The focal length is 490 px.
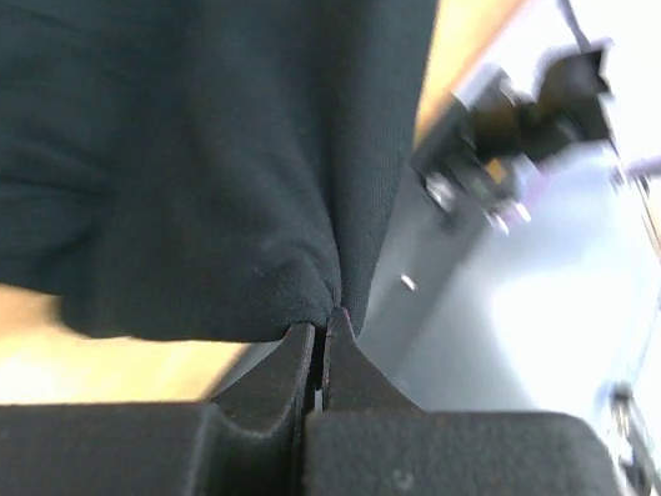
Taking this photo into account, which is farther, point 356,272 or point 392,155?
point 392,155

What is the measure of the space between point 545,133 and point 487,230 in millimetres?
137

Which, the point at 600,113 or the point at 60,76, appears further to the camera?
the point at 600,113

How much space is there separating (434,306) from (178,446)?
444 mm

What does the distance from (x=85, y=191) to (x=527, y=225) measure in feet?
1.566

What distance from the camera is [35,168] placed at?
0.257 metres

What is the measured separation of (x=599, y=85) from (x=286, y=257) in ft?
1.140

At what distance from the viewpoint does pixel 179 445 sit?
0.109 ft

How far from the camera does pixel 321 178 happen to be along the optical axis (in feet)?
0.561

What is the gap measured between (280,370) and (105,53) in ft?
0.841

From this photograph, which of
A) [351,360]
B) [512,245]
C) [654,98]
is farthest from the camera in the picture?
[654,98]

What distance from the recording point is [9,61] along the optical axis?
25.2 cm

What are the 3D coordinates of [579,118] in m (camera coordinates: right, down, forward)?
(0.203, -0.106, 0.392)

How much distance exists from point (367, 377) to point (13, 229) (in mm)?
237

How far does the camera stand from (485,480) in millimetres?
30

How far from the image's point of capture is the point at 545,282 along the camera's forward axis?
595mm

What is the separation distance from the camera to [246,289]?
0.150 metres

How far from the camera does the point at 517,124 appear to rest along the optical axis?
44.0 centimetres

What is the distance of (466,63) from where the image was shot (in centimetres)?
51.3

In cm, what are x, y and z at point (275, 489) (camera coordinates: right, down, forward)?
(-0.6, 2.7, 5.5)

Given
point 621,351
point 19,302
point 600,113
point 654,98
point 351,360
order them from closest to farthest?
1. point 351,360
2. point 19,302
3. point 600,113
4. point 654,98
5. point 621,351

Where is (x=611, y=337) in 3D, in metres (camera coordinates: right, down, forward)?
(0.421, 0.135, 0.714)

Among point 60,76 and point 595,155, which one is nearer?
point 60,76
